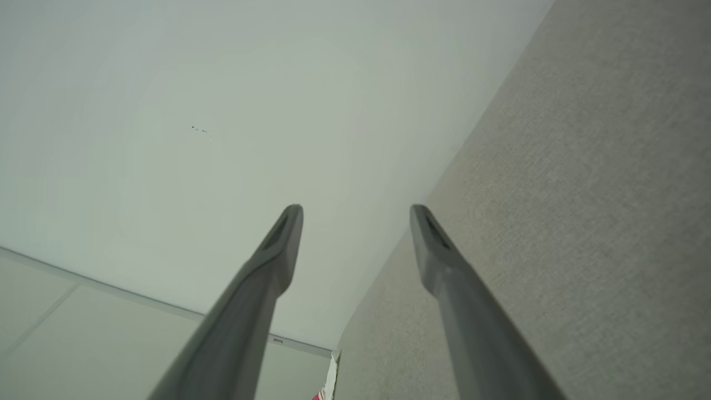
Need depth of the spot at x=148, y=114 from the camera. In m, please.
0.637 m
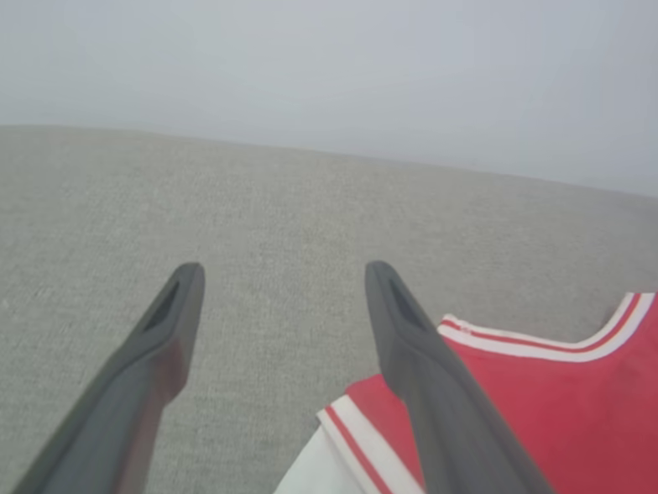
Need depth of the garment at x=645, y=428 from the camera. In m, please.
0.214 m
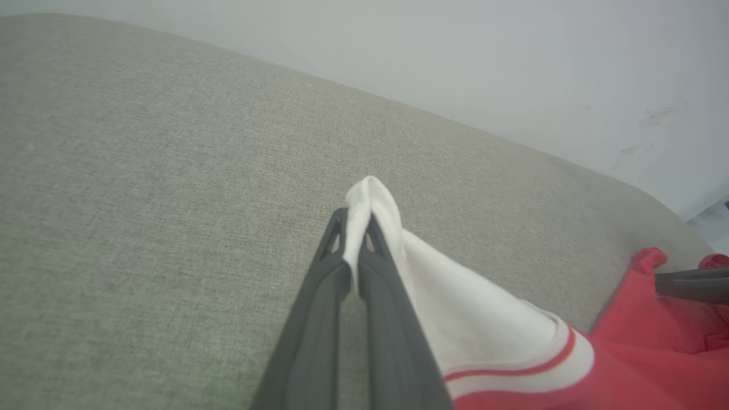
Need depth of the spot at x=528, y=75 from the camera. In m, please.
0.545 m
